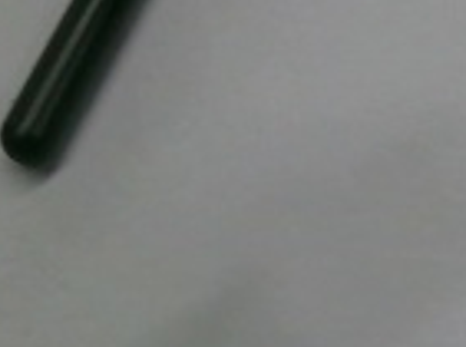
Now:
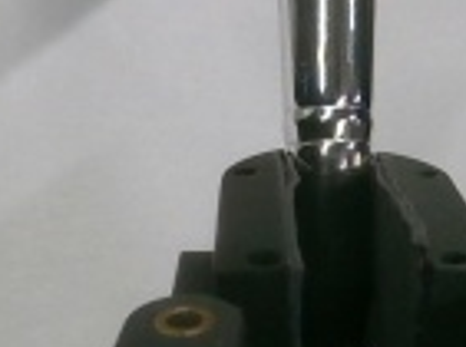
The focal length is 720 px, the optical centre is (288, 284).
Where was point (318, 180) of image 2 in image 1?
moved
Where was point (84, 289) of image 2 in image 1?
out of view
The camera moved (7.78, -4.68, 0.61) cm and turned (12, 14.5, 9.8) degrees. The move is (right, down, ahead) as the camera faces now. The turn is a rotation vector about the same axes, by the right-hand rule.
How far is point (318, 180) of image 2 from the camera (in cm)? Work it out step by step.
In image 1: it moved, so can't triangulate
Depth by eye ~ 10.8 cm
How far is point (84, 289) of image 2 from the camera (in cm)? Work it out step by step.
In image 1: out of view, so can't triangulate
Depth by eye ~ 18.9 cm
